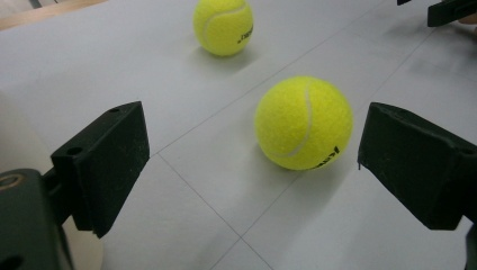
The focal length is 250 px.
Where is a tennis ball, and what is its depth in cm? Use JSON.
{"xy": [304, 114], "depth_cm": 14.5}
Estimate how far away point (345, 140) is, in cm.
15.7
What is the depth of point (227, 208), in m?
0.17
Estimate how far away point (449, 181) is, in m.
0.06
